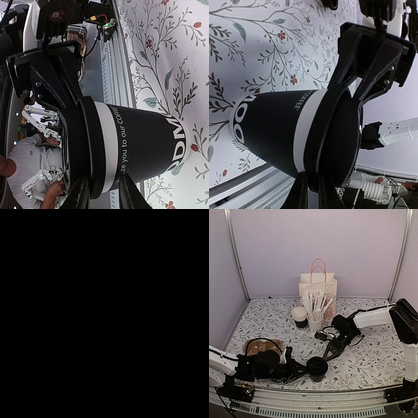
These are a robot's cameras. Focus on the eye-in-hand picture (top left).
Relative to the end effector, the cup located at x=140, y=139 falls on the right.
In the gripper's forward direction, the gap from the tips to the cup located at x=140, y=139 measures 2.0 cm.
